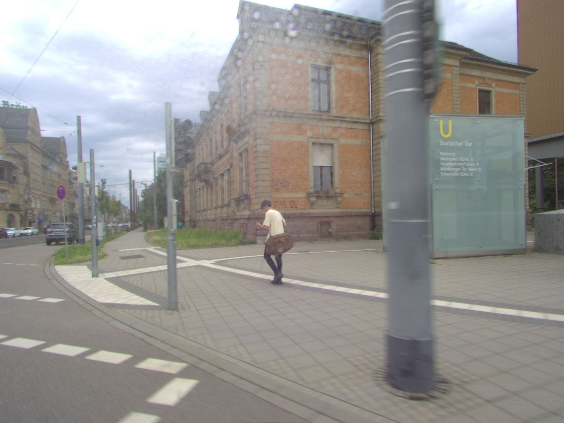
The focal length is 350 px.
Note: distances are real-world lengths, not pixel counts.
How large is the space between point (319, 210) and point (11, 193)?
67.6m

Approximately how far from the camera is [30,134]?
7274 centimetres

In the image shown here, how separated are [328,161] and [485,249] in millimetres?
10053

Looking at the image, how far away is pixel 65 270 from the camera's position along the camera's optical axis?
1073cm

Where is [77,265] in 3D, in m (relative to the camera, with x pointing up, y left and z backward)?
(-1.82, 7.19, -11.86)

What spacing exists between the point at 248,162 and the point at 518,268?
14602mm

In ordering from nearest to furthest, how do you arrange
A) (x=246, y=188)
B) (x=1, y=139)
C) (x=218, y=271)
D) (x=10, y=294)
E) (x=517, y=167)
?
(x=10, y=294) < (x=218, y=271) < (x=517, y=167) < (x=246, y=188) < (x=1, y=139)

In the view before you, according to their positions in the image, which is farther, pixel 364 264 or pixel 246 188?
pixel 246 188

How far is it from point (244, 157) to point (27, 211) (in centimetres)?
7019

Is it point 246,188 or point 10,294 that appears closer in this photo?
point 10,294

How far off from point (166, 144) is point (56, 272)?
7384 mm

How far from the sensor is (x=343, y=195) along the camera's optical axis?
1915 cm

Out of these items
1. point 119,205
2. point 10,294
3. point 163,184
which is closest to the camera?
point 10,294

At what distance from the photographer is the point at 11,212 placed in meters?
60.8

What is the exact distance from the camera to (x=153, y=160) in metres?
57.8

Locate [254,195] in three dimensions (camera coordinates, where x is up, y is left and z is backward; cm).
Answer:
(82, 145, -1829)

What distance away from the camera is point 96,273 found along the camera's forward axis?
943cm

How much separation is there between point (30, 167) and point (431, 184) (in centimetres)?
8908

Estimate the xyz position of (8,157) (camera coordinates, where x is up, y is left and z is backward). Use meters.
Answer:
(9.68, 51.09, -62.86)

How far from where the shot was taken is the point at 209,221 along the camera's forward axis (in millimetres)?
35398

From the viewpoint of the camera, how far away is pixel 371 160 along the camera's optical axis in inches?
796

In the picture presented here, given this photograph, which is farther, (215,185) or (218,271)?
(215,185)

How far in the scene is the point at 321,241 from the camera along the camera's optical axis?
60.1 feet
